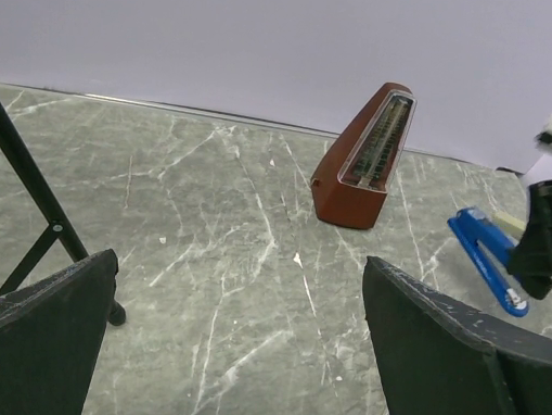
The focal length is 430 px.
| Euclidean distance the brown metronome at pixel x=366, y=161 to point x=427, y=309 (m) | 0.514 |
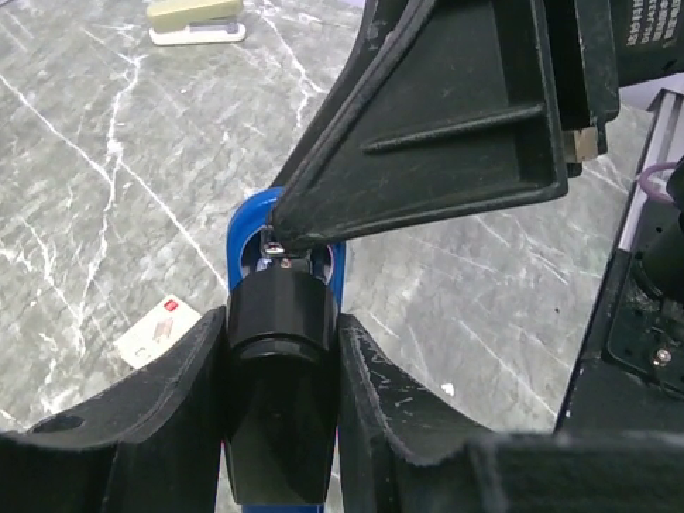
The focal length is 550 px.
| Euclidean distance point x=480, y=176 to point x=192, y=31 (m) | 0.543 |
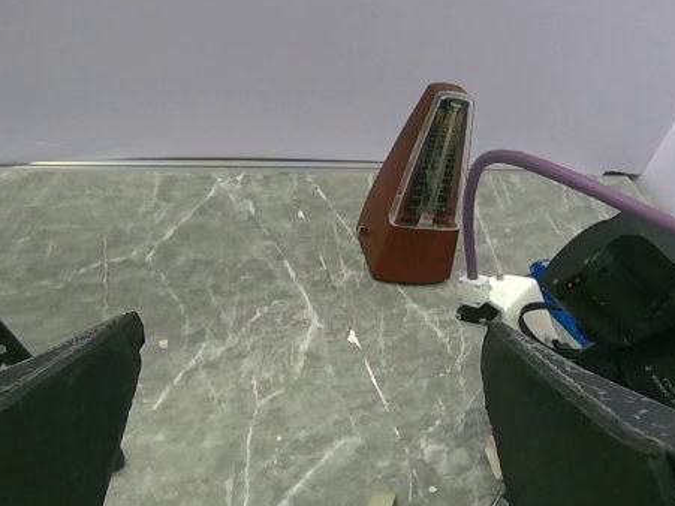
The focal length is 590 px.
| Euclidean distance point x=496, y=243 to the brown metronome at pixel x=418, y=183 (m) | 0.202 |
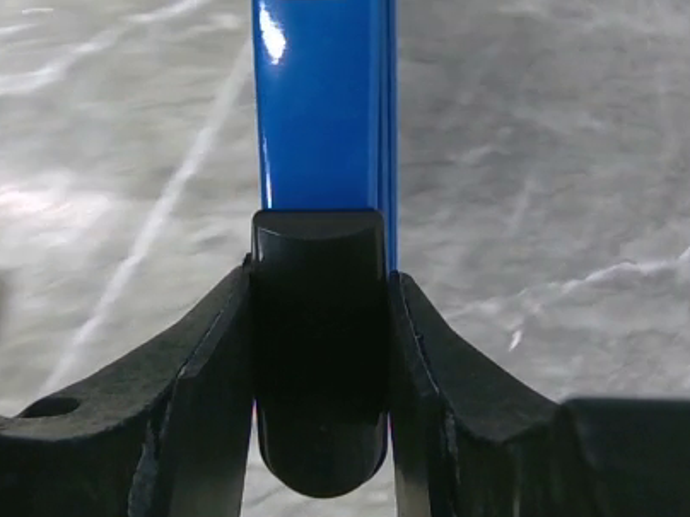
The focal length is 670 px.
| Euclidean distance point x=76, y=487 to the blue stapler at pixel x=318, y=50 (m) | 0.092 |
